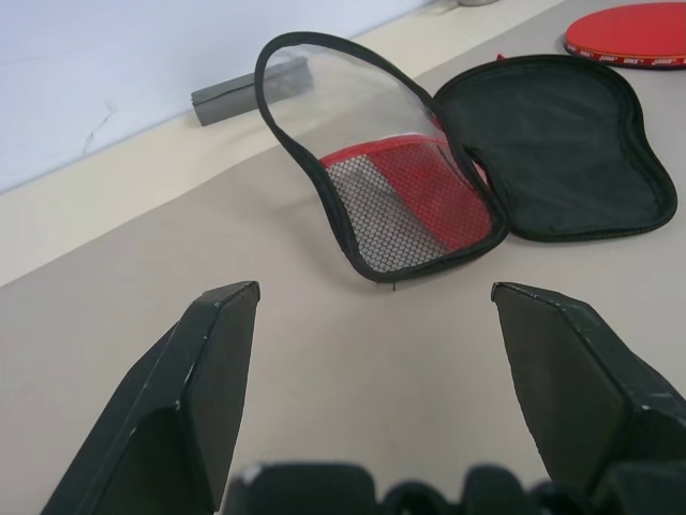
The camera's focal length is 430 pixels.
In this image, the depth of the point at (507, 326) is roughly 3.9 in.
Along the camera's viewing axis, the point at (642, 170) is 10.3 in out.
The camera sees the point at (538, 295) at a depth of 3.3 in.
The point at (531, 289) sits 3.7 in from the camera.
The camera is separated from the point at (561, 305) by 3.0 in.
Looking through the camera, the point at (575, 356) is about 2.7 in away.
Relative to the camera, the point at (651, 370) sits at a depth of 2.5 in.
